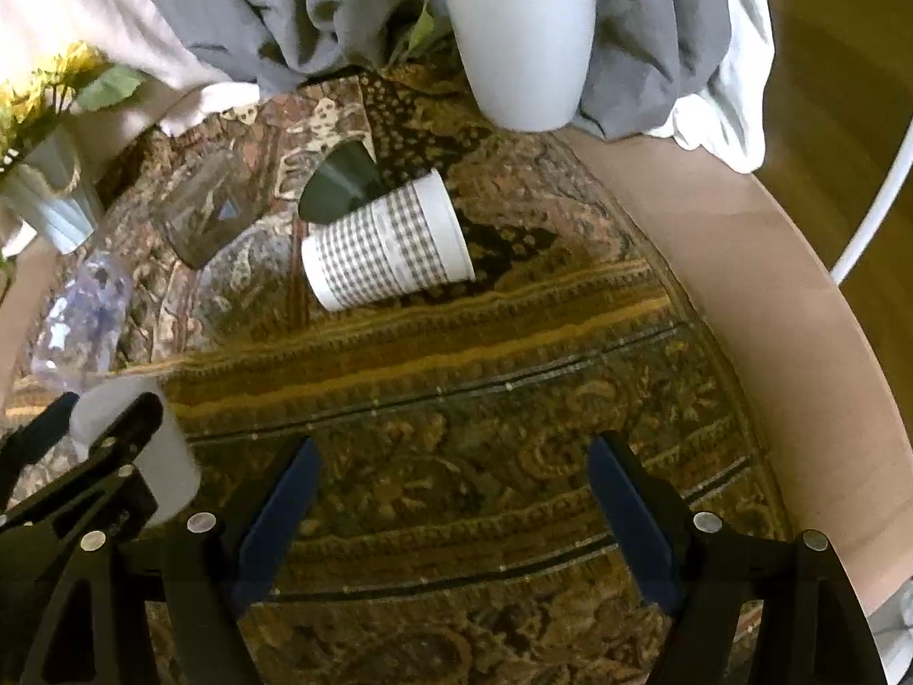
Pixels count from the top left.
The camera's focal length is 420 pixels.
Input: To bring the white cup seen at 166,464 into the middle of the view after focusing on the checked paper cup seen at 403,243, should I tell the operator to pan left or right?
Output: left
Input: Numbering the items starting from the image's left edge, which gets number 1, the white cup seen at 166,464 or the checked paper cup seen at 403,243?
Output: the white cup
